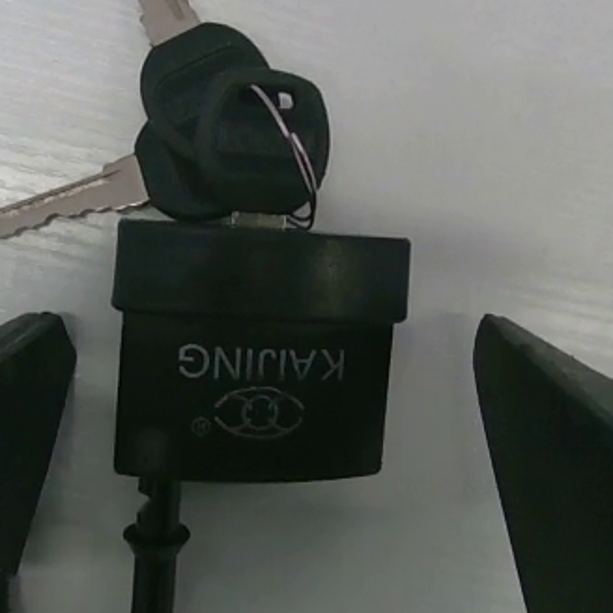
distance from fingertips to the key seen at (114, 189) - 4.3 centimeters.
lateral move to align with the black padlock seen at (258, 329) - 0.1 centimeters to the left.
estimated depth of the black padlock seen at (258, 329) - 13.3 centimeters.
